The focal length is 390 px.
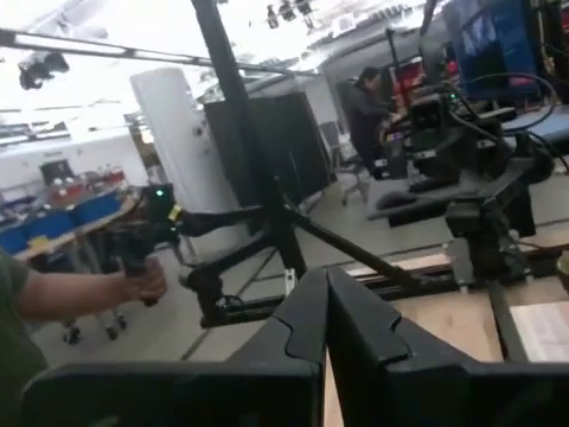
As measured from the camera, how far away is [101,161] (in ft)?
15.156

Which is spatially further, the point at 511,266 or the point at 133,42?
the point at 133,42

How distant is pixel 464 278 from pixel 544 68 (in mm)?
547

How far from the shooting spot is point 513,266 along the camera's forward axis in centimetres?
67.7

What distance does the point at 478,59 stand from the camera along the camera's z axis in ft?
3.705

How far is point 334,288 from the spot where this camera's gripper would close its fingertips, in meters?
0.020

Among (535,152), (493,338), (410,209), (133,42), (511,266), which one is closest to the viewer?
(493,338)

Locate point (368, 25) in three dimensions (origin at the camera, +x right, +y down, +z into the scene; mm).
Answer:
(984, -2208, 4500)

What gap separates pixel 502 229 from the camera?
2.176 feet

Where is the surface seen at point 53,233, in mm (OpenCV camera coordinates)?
(-1896, 161, 3157)

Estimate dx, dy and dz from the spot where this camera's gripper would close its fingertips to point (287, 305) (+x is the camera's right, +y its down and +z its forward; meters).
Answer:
(-0.011, 0.000, -0.029)

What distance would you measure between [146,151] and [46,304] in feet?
14.660

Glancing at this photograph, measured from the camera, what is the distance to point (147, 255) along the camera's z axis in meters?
0.741

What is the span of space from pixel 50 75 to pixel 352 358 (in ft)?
16.803

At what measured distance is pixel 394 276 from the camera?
0.761 metres

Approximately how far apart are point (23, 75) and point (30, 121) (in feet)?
1.615

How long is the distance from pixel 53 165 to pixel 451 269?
467.9cm

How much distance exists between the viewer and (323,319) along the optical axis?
0.239 feet

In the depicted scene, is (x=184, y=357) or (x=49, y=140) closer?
(x=184, y=357)

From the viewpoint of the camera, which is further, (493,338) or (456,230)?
(456,230)

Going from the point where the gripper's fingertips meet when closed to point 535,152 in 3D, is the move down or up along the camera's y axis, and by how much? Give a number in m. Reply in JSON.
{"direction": "up", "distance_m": 0.144}

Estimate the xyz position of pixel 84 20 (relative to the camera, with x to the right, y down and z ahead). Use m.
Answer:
(-1.970, -1.900, 3.785)

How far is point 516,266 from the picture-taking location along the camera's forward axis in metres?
0.676

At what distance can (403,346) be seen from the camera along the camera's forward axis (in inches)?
2.44

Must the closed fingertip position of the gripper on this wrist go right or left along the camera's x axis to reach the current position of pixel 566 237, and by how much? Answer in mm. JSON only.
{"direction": "right", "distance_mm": 527}

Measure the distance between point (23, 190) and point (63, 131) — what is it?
0.812 meters

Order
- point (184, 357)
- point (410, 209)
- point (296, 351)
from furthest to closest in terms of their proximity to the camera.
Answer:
point (184, 357)
point (410, 209)
point (296, 351)
